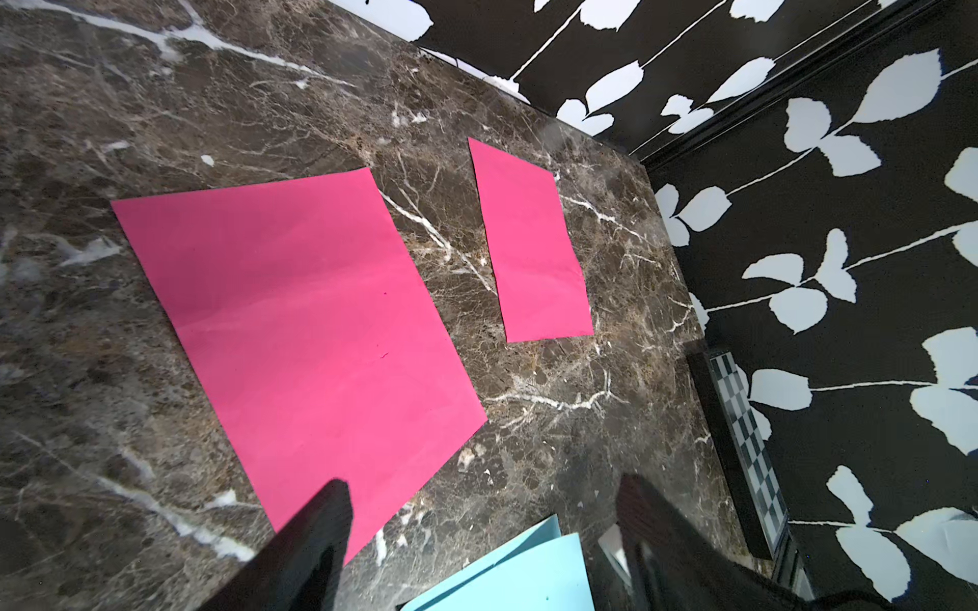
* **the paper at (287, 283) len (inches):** 8.2
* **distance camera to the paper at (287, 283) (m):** 0.208
